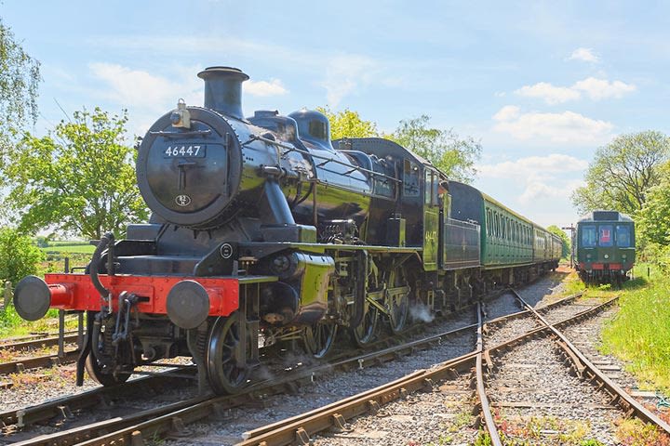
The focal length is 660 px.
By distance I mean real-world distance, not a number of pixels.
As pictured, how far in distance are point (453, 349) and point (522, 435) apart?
5068 millimetres

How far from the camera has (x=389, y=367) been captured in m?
8.73

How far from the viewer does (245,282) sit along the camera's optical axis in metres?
6.11

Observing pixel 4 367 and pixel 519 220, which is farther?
pixel 519 220

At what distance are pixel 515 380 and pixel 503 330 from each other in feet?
16.8

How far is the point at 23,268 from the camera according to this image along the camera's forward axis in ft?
65.3

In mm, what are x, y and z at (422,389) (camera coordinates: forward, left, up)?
(7246, -972, -1847)

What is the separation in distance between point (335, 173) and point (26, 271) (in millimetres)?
14496

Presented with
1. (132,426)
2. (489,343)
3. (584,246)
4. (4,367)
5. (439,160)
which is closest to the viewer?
(132,426)

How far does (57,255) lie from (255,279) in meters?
35.2

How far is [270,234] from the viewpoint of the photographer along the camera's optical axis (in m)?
6.99

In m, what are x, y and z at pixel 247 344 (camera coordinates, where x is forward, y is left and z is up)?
(6.57, 0.88, -1.22)

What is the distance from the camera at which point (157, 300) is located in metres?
6.16

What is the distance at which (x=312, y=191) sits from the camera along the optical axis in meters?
8.34

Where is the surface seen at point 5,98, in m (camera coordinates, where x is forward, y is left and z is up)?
(19.25, 9.69, 3.68)

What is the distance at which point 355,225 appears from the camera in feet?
32.6

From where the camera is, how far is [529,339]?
1126 centimetres

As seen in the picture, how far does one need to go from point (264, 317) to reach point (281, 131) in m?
2.62

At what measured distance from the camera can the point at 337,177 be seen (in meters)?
9.19

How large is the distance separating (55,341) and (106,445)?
19.7 feet

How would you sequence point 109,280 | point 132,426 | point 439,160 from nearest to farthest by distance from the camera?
point 132,426 < point 109,280 < point 439,160

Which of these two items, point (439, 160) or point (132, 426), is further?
point (439, 160)

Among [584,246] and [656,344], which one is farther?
[584,246]
